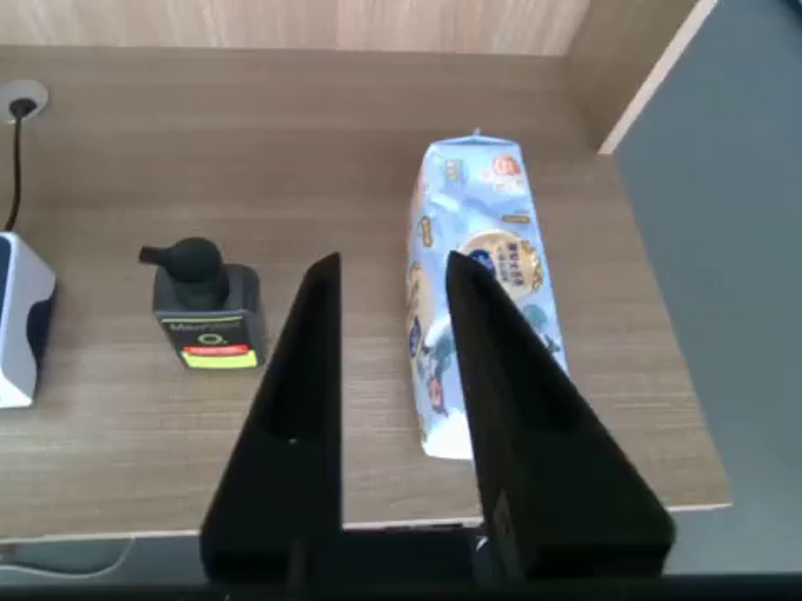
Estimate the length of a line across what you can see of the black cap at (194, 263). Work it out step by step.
True size: about 3.3 cm
Edge pixels: (175, 283), (214, 244)
Size in pixels = sqrt((214 - 175)^2 + (283 - 244)^2) = 55 px
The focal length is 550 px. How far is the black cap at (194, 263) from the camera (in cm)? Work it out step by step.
Depth = focal length * true size / size in pixels = 550 * 3.3 / 55 = 33.0 cm
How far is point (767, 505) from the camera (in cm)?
113.8
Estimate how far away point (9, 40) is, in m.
0.549
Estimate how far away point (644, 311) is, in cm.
49.0
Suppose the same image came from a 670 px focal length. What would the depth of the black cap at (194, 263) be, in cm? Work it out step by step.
Depth = focal length * true size / size in pixels = 670 * 3.3 / 55 = 40.2 cm
